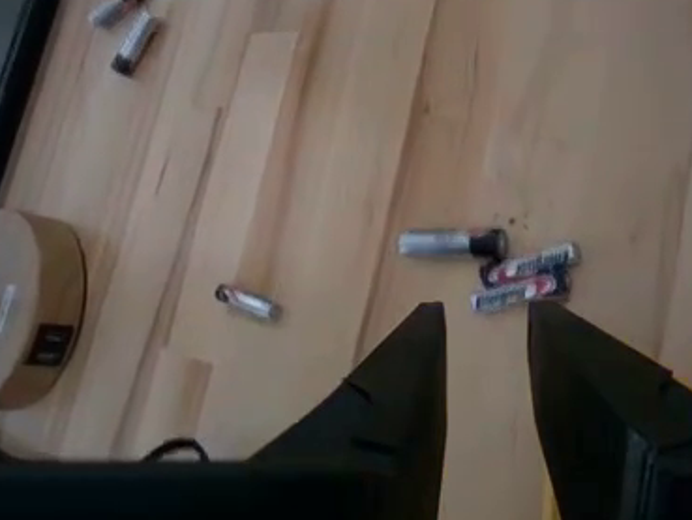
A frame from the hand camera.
Input: Which direction, right or left, would a robot push the silver battery at (237, 297) to get it to the silvery battery at (512, 269)?
Output: right
Input: Would going 3 inches forward take the gripper's fingertips beyond the silvery battery at (512, 269)? (Y/N)
Output: N
